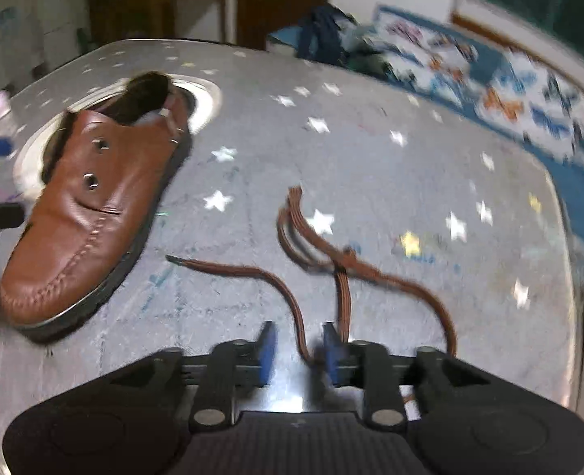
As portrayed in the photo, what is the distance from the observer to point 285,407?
154mm

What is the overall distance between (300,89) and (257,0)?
2302mm

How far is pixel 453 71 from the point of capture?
1.27 metres

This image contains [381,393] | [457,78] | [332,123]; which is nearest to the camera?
[381,393]

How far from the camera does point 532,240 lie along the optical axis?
0.830ft

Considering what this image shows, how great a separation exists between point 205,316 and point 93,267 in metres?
0.08

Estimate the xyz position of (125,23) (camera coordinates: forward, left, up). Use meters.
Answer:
(2.588, 2.039, 2.662)

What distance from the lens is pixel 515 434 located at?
0.04 meters

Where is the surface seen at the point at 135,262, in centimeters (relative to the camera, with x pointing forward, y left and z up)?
(20.9, 12.0, -1.8)

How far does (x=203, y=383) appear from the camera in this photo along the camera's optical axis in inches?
2.64

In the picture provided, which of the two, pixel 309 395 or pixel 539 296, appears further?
pixel 539 296

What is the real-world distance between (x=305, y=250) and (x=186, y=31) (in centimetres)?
312.1

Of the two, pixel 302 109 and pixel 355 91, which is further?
pixel 355 91

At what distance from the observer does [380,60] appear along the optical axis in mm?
1182

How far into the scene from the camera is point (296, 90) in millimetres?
434

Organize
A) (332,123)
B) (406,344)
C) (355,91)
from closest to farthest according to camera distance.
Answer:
(406,344)
(332,123)
(355,91)

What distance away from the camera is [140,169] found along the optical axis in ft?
0.66

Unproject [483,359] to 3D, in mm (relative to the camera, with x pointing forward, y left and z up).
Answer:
(171, -137, -85)

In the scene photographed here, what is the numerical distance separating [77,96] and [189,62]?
259 mm

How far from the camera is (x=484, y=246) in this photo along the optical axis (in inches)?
9.54

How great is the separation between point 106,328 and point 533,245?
0.40m

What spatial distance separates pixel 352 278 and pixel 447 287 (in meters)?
0.08

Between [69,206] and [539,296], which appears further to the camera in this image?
[539,296]
